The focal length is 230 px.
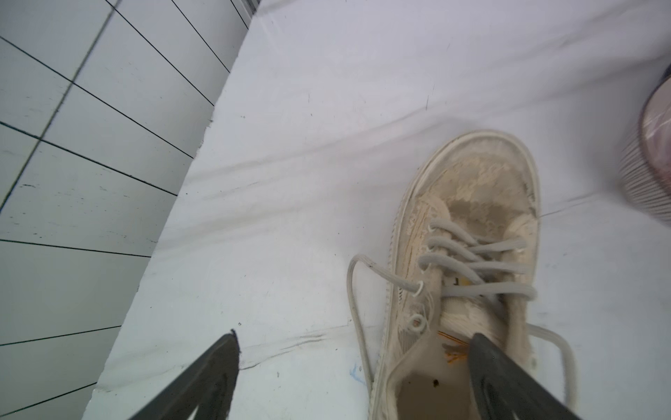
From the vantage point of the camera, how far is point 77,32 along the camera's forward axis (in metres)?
0.217

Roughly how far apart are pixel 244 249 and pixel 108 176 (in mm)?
174

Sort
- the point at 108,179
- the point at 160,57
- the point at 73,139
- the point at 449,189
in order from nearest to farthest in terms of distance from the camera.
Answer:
the point at 449,189 → the point at 73,139 → the point at 108,179 → the point at 160,57

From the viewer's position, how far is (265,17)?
317mm

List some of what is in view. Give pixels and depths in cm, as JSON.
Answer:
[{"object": "marble tabletop", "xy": [290, 146], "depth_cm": 25.2}, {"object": "beige shoe", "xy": [472, 203], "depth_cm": 16.3}]

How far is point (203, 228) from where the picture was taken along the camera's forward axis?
249mm

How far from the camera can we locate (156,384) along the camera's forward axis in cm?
21.7

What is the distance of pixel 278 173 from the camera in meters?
0.247

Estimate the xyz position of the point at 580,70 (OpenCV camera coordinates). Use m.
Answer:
(0.210, -0.118, 0.210)

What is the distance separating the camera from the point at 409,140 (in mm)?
226

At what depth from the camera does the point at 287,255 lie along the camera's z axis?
22.2cm

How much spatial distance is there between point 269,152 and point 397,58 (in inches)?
6.55

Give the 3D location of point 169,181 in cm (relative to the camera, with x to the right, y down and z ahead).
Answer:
(-23.1, -3.5, 30.9)

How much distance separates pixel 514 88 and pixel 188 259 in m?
0.355

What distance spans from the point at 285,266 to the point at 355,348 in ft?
0.292

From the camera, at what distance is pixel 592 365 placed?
6.25 inches

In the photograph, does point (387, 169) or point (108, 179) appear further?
point (108, 179)

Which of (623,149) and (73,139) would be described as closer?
(623,149)
